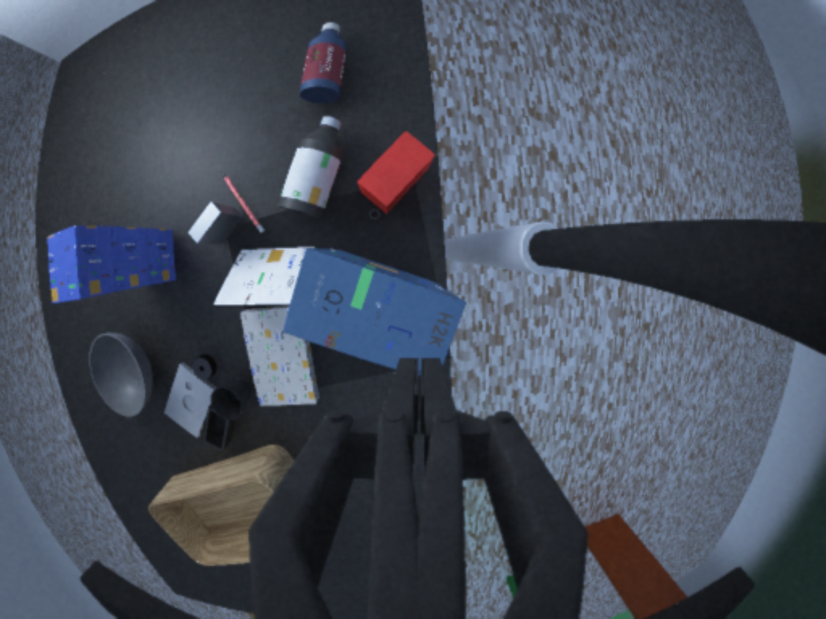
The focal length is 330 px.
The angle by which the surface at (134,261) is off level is 90°.
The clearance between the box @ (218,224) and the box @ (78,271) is 93 mm.
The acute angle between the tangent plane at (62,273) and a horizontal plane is 0°.
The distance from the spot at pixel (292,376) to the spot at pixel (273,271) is 173 mm.
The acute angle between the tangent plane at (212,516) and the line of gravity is 89°.
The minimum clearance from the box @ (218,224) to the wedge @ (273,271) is 36 mm.
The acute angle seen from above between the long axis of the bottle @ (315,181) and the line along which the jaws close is 72°.
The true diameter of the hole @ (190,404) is 39 mm.
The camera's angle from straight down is 11°.
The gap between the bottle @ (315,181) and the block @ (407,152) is 43 mm.
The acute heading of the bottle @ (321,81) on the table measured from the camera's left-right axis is 87°.
